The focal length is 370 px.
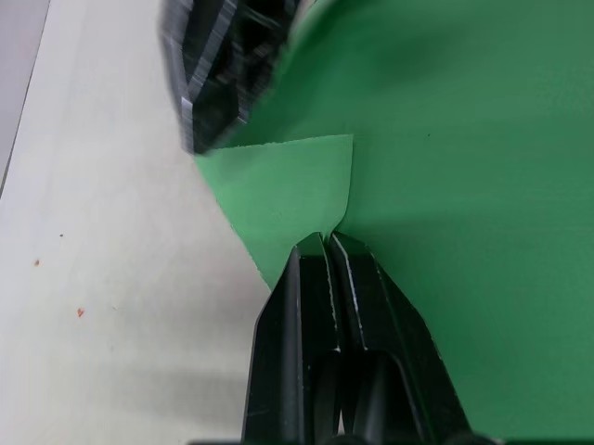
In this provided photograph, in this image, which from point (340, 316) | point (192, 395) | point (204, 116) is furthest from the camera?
point (192, 395)

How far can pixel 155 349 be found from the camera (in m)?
0.149

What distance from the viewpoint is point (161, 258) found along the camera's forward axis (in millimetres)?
159

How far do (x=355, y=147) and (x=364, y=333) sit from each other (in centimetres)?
5.9

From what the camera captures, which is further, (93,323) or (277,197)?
(93,323)

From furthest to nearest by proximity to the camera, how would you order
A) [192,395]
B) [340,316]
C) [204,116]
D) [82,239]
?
[82,239]
[192,395]
[204,116]
[340,316]

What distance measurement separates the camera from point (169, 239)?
159mm

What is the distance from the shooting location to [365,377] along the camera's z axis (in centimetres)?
6.2

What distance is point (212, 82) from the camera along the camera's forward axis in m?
0.090

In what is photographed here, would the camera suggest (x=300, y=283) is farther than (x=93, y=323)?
No

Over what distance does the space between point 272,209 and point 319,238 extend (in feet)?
0.105

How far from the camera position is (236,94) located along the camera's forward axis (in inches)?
3.78

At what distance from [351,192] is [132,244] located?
0.120 meters

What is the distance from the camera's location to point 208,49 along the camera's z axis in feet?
0.279

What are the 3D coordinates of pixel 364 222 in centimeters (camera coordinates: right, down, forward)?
(1.8, 0.0, 9.9)

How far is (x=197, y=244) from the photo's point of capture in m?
0.146

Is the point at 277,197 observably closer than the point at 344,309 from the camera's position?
No

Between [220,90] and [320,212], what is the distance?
0.042 m

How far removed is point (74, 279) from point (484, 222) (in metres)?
0.199

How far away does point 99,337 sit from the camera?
6.71 inches

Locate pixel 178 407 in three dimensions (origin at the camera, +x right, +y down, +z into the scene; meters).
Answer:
(-0.045, 0.070, 0.136)

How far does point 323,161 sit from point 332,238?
0.031m

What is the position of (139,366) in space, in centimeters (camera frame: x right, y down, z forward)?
(-6.6, 6.1, 15.1)
